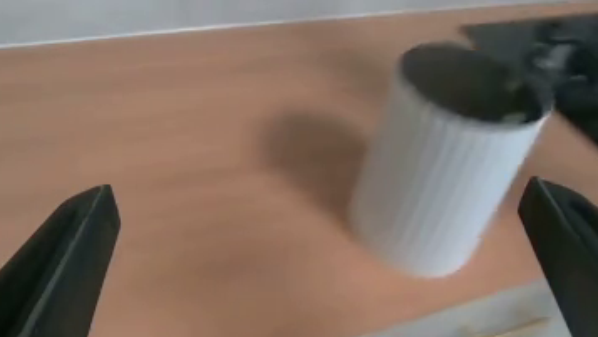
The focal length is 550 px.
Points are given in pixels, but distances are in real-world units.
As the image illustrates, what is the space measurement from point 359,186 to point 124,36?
490 mm

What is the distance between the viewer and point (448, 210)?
526 mm

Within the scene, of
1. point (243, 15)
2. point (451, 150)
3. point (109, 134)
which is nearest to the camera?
point (451, 150)

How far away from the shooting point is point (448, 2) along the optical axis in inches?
45.31

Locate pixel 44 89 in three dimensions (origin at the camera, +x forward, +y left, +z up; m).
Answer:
(0.741, 0.344, 0.106)

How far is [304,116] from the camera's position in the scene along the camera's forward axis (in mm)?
783

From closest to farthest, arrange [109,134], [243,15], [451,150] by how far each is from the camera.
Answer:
[451,150], [109,134], [243,15]

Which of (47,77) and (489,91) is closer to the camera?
(489,91)

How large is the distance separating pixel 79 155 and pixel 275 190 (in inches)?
9.39

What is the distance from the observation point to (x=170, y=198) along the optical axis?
2.038 ft

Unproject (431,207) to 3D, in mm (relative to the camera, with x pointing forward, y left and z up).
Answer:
(530, -127, -38)

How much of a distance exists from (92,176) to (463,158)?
0.394m

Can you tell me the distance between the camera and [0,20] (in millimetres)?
794

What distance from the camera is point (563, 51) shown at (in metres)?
1.040

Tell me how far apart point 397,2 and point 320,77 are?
0.328 meters

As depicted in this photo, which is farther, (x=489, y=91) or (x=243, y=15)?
(x=243, y=15)

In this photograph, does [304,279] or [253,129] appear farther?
[253,129]

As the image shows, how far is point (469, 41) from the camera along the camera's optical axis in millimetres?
1049

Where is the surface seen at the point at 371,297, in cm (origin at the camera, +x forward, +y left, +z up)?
(55.9, -7.4, -13.4)

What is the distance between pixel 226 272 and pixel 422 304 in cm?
20.7

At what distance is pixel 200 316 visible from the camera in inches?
20.03

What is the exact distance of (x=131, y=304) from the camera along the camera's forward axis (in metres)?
0.506

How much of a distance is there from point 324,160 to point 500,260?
9.72 inches
